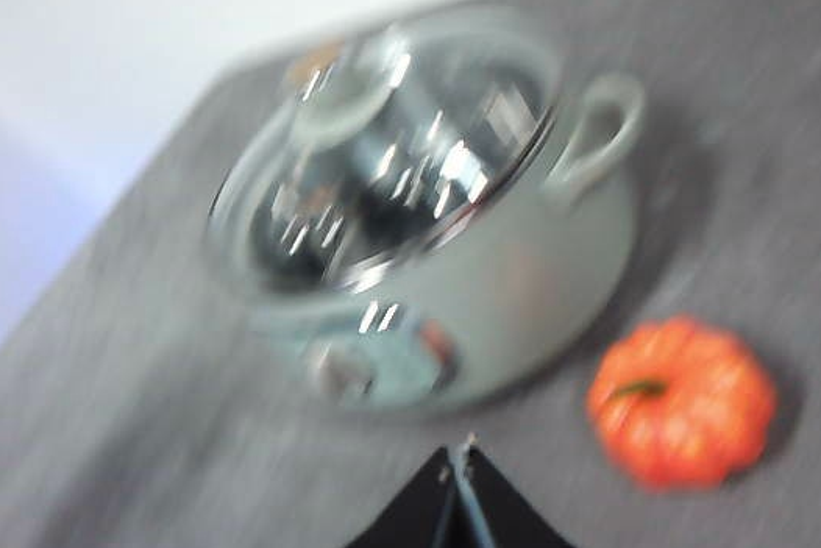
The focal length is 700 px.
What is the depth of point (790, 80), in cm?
48.0
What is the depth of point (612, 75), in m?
0.580
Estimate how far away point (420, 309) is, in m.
0.346
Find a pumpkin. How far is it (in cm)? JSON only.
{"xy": [682, 402], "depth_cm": 31.7}
